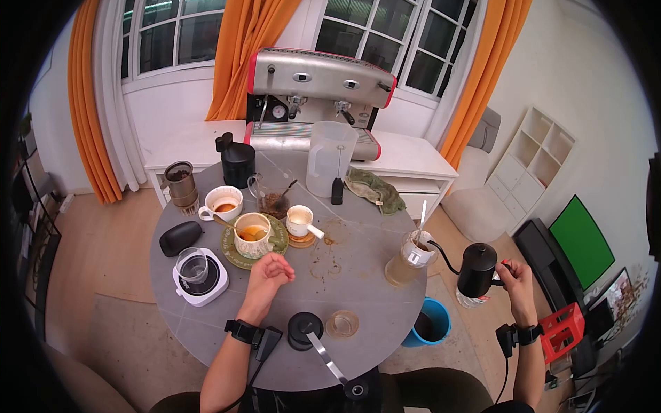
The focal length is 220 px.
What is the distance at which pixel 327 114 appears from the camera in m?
1.039

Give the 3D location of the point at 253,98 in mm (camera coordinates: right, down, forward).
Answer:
(-336, -466, 800)

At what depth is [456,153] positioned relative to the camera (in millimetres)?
1606

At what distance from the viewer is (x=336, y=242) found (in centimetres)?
55.8

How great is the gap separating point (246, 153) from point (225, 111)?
0.743 meters

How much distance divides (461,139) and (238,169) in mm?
1745

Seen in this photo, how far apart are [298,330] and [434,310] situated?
0.957m

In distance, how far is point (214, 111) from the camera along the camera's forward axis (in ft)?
3.371

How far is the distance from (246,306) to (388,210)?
508 mm

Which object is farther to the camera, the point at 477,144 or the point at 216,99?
the point at 477,144

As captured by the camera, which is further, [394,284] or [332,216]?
[332,216]

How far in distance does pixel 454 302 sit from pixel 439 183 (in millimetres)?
903

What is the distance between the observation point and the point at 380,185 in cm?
75.5

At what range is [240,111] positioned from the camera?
1137 millimetres

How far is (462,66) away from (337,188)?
1597 millimetres

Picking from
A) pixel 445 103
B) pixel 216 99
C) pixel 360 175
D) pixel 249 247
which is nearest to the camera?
pixel 249 247

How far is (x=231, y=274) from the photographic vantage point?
1.406 feet

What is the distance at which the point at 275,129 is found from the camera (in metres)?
0.893

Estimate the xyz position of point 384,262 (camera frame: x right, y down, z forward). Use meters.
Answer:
(0.141, 0.146, 0.536)

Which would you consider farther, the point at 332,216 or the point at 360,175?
the point at 360,175

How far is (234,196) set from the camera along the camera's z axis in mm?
554

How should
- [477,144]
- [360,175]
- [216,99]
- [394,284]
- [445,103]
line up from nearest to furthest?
1. [394,284]
2. [360,175]
3. [216,99]
4. [445,103]
5. [477,144]

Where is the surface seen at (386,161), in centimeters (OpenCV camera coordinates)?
(31.6, -25.8, 117.7)
